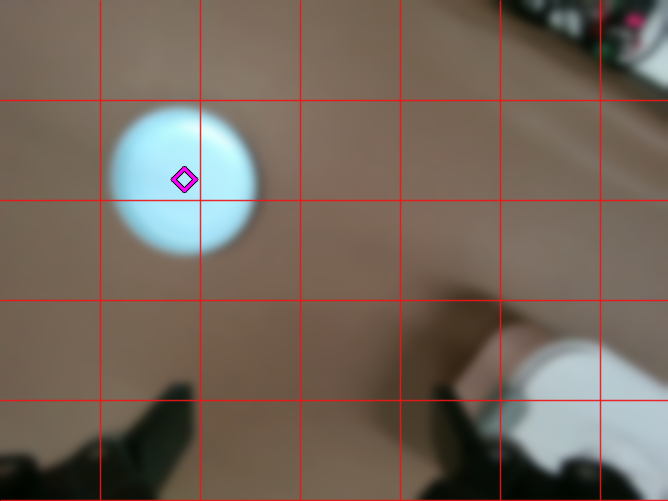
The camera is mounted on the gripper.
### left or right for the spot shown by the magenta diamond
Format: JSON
{"value": "left"}

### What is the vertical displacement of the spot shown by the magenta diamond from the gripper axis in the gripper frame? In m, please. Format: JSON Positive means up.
{"up_m": 0.129}

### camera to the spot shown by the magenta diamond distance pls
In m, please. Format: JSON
{"value_m": 0.527}

